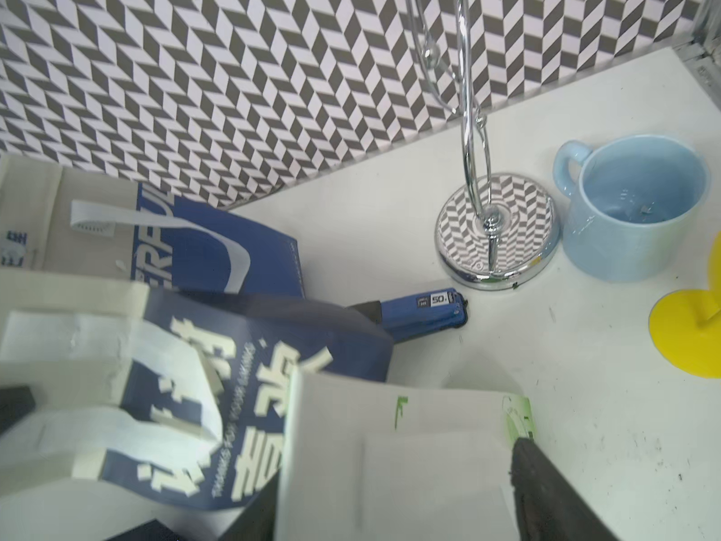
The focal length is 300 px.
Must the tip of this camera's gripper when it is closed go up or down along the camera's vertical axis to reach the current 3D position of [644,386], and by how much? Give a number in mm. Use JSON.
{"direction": "down", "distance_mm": 41}

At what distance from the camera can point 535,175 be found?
1.216 feet

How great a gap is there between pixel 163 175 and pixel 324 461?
0.66 m

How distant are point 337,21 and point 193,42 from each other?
0.19 meters

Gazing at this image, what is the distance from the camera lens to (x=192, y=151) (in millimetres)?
546

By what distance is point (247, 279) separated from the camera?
35.3cm

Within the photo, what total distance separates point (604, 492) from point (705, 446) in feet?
0.28

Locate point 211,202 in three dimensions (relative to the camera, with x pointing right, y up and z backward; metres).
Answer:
(-0.293, 0.126, -0.644)

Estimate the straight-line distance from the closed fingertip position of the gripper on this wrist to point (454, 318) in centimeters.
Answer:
24.7

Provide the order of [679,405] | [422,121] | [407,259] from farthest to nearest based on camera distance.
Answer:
1. [422,121]
2. [407,259]
3. [679,405]

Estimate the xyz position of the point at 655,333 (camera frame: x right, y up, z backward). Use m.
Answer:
(0.272, -0.054, -0.249)

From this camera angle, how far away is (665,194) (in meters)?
0.25

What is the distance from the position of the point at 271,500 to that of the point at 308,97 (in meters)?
0.49

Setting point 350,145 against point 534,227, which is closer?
point 534,227

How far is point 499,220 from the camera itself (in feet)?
1.11

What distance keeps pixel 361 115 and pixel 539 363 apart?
0.41m

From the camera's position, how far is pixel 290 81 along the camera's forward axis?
44.6 cm

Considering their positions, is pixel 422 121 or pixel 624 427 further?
pixel 422 121

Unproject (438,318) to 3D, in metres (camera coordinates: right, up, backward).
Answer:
(0.087, -0.049, -0.321)

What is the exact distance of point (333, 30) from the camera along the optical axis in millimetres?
392

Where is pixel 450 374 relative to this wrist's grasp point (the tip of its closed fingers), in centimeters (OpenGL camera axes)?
(8.3, -5.0, -22.0)

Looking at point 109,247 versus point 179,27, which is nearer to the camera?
point 109,247

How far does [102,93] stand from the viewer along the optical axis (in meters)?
0.47

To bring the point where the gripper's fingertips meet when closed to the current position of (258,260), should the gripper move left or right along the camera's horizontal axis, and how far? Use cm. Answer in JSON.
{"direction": "left", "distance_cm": 13.3}

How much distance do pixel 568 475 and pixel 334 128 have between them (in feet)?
1.67

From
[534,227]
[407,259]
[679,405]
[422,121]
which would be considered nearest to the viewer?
[679,405]

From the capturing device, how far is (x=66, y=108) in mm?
494
